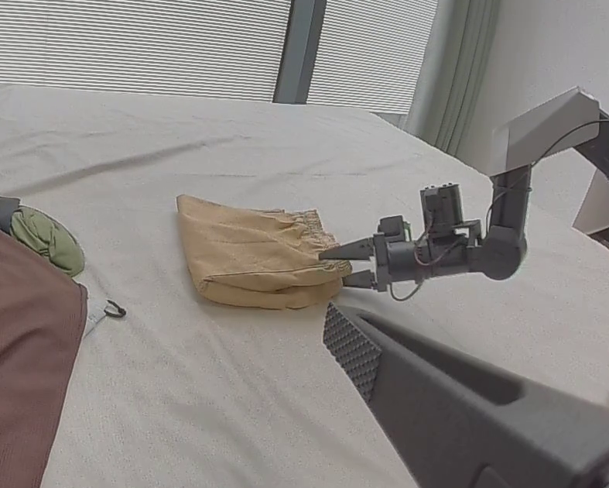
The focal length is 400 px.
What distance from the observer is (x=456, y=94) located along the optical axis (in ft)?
7.168

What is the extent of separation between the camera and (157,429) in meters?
0.388

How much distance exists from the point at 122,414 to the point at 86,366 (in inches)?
2.78

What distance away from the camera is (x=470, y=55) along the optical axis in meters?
2.085

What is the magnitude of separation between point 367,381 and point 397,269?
19.74 inches

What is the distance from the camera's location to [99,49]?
1.235 m

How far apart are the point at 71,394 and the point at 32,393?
4.3 cm

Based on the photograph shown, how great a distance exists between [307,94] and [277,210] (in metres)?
1.160

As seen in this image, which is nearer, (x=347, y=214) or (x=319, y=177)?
(x=347, y=214)

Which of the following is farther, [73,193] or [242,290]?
[73,193]

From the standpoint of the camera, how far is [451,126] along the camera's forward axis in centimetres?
229.0

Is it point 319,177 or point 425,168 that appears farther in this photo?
point 425,168

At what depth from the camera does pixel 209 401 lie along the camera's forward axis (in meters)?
0.440

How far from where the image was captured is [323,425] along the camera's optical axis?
0.468m

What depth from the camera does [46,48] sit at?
1107 mm

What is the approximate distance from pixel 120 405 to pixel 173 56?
4.690 feet

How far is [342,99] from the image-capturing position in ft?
6.380

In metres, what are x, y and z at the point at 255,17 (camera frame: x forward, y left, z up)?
(1.563, 0.155, 0.952)

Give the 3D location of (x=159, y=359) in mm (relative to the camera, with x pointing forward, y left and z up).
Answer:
(458, 157, -140)

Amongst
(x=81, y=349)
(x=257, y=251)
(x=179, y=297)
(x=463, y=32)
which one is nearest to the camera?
(x=81, y=349)

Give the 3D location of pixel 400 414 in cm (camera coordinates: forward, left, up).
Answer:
(9.3, -2.2, -3.7)

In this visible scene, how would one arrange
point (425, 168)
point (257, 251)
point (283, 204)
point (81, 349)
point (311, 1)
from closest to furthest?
point (81, 349), point (257, 251), point (283, 204), point (425, 168), point (311, 1)

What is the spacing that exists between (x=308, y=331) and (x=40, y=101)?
1.018m
